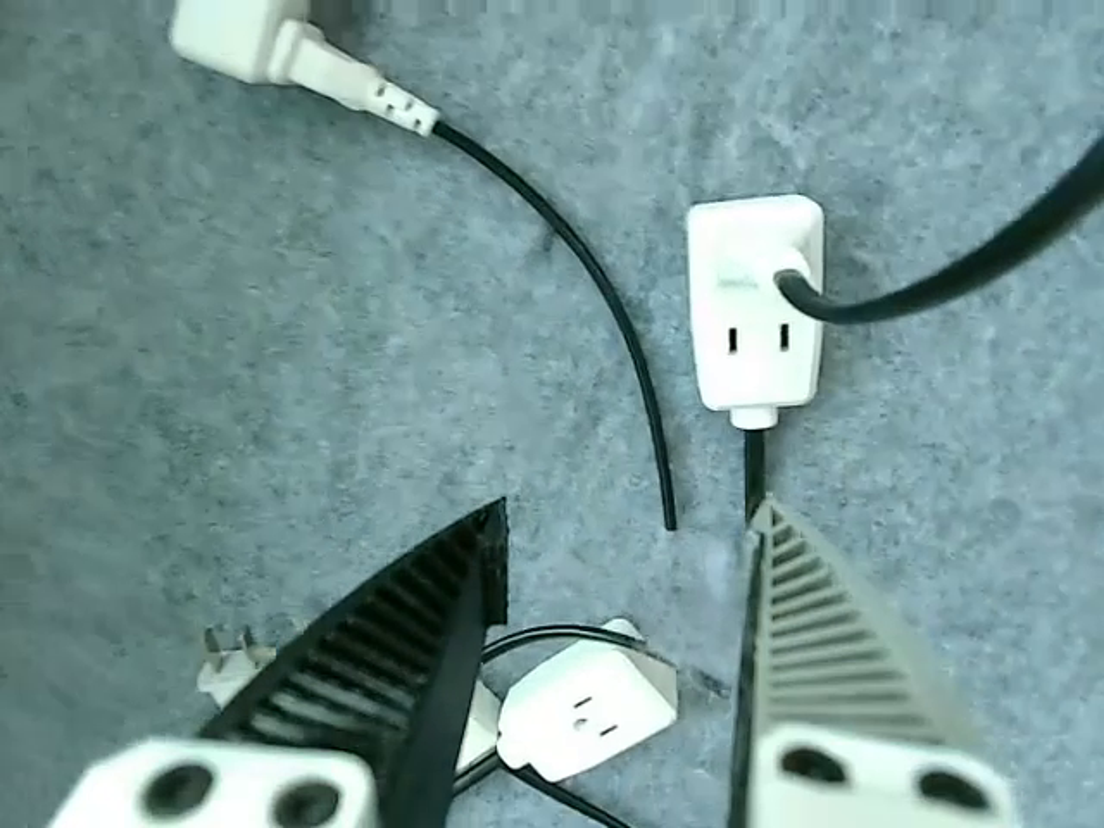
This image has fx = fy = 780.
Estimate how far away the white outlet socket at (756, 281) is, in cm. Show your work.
Actual size ≈ 5.6 cm
Opposite edges: (753, 198), (764, 429)
Size in pixels = √((764 - 753)² + (429 - 198)²) = 231 px
Distance = focal length · actual size / size in pixels = 780 · 5.6 / 231 = 18.9 cm
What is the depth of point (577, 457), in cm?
21.9
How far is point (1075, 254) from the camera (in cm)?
18.3
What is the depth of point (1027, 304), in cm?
18.9
